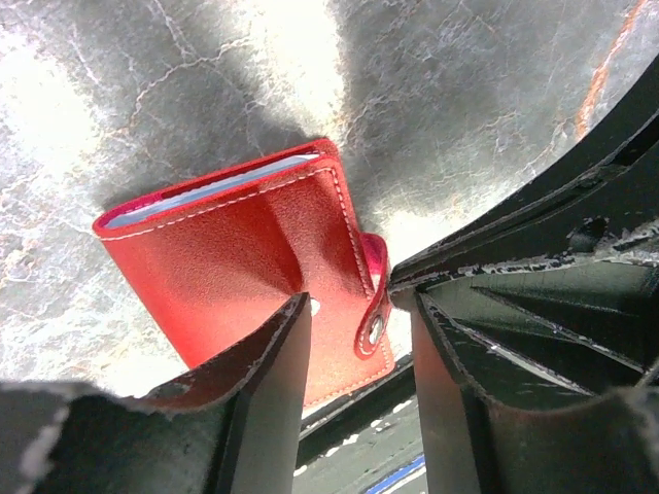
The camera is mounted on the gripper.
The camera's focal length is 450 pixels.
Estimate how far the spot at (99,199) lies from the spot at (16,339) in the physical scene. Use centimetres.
about 6.0cm
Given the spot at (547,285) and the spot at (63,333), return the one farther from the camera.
the spot at (63,333)
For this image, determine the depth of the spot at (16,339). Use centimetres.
about 15.8cm
